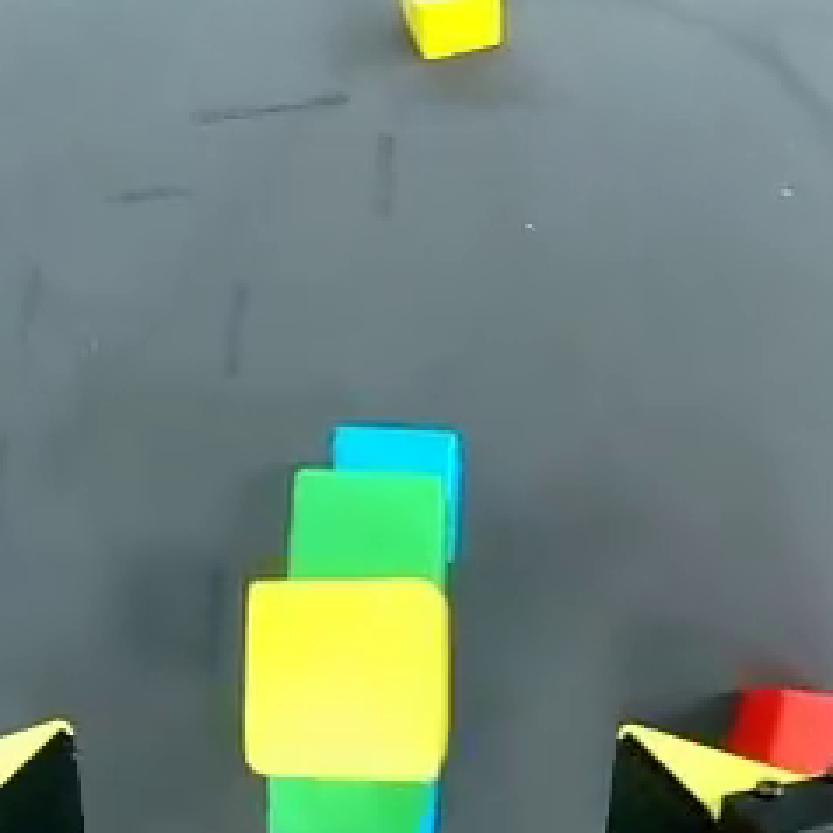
> In this frame rotated by 180 degrees, is the green cube at <358, 523> to the left or right of the red cube at <785, 729>?
A) left B) right
B) right
> If sunlight bounced off a mirror at the yellow cube at <344, 652> and landed on the red cube at <785, 729>, which way in the frame would the reflected light travel, right or left?
A) right B) left
A) right
